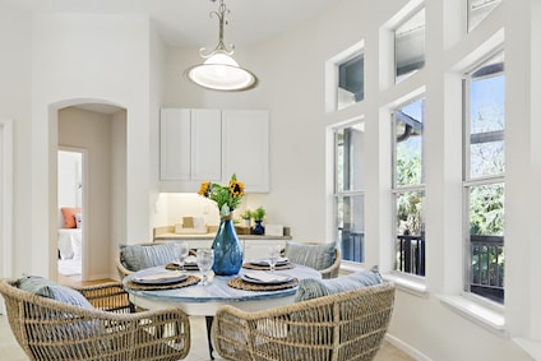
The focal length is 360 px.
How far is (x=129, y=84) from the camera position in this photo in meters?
4.31

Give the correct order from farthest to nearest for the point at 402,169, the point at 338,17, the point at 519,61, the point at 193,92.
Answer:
1. the point at 193,92
2. the point at 338,17
3. the point at 402,169
4. the point at 519,61

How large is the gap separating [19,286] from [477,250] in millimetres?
2558

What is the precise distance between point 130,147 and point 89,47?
47.2 inches

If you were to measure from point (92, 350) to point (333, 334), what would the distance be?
0.95m

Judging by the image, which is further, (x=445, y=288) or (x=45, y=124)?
(x=45, y=124)

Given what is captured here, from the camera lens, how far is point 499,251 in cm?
216

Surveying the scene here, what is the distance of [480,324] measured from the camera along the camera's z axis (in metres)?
1.92

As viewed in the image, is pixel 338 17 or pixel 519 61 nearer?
pixel 519 61

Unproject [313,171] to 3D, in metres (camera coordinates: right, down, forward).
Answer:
(0.50, -0.09, 4.18)

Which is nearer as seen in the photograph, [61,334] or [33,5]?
[61,334]

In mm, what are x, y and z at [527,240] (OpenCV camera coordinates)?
(1213, 285, 1642)

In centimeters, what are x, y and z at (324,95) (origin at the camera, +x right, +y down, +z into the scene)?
(60, -92, 407)

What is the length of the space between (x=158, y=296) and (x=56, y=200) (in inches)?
135

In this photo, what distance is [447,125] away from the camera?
2.48 meters

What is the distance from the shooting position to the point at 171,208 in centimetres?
498

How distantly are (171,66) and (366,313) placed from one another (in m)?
4.57

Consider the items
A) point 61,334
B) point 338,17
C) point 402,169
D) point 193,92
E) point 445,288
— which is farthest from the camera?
point 193,92

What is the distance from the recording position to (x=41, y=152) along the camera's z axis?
14.0ft

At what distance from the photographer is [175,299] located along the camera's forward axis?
5.41ft

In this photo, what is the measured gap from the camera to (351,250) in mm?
3801

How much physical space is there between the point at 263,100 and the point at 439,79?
268cm

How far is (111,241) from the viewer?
609cm
